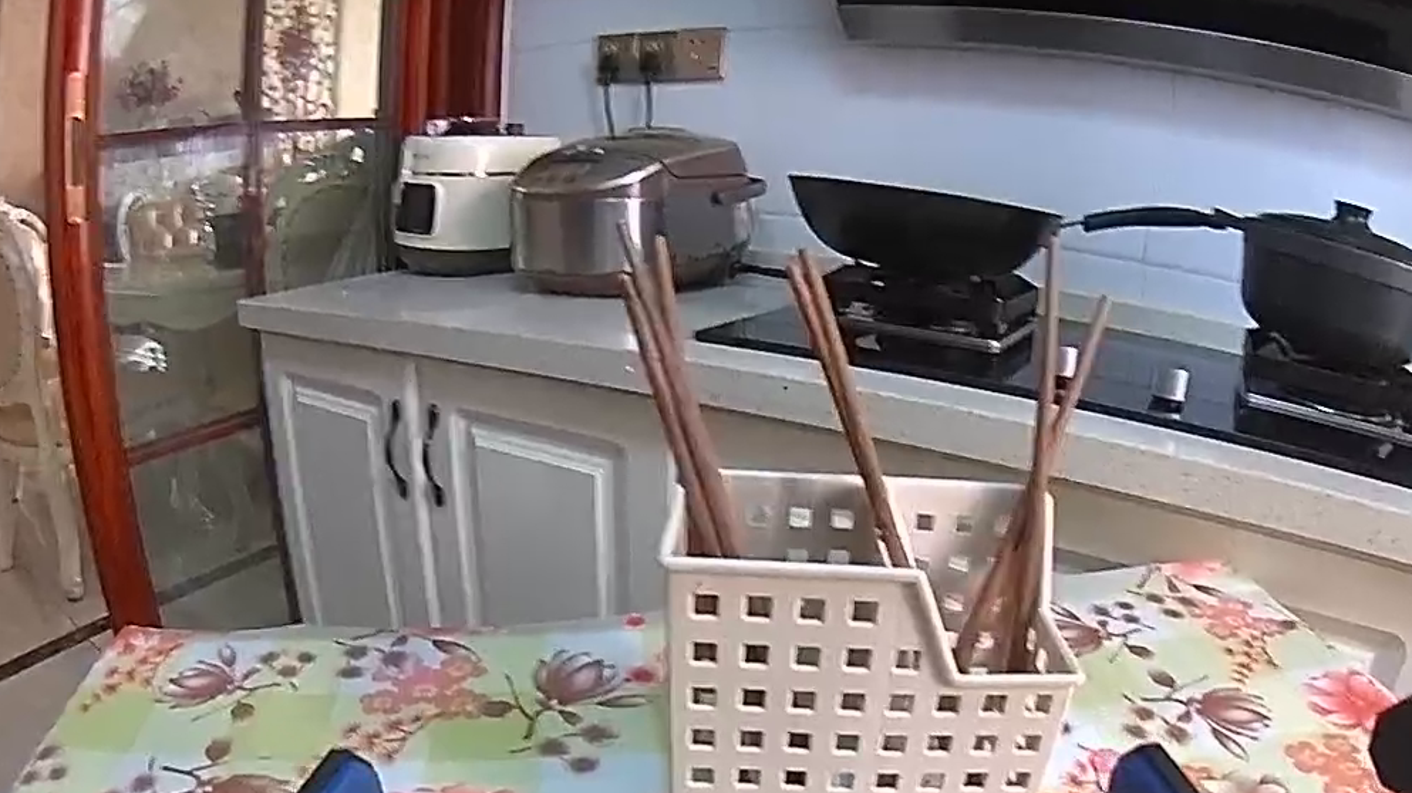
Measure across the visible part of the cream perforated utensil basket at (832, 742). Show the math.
Real size ≈ 14.2 cm
Edge pixels: (670, 674), (1079, 678)
Size in pixels = √((1079 − 670)² + (678 − 674)²) = 409 px
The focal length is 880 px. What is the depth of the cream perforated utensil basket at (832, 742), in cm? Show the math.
Distance = focal length × real size / size in pixels = 880 × 14.2 / 409 = 30.6 cm
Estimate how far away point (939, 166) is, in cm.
117.2
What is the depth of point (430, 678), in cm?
45.5
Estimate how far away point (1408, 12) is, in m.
0.67
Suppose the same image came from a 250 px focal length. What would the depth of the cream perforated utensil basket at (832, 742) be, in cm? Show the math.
Distance = focal length × real size / size in pixels = 250 × 14.2 / 409 = 8.7 cm
